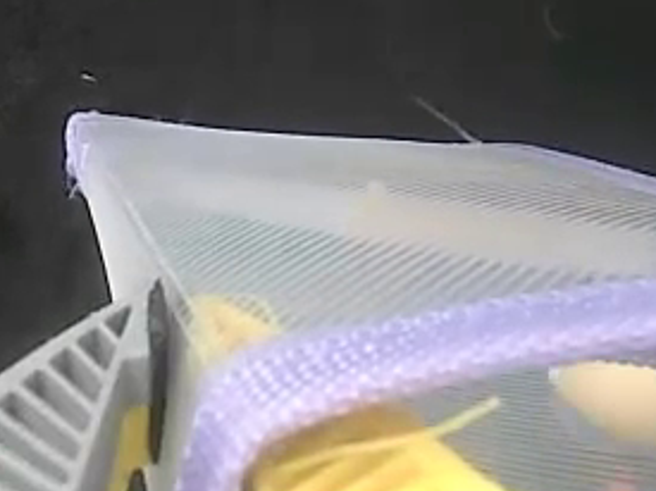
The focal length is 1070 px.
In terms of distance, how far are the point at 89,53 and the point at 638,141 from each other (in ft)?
0.55

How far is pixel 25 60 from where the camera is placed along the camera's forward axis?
1.040 ft

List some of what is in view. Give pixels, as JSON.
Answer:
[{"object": "pouch", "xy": [504, 237]}]

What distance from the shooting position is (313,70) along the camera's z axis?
0.32 meters

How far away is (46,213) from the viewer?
309 millimetres

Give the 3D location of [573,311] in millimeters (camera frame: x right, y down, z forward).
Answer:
(27, 7, 119)

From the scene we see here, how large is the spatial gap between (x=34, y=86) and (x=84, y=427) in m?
0.22

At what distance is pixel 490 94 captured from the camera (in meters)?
0.33

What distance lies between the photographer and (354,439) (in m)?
0.11

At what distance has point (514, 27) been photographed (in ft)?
1.09

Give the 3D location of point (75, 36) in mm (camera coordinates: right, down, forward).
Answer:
(-76, -63, 320)

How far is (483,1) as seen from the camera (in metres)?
0.33

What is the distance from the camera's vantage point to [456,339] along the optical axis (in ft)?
0.37
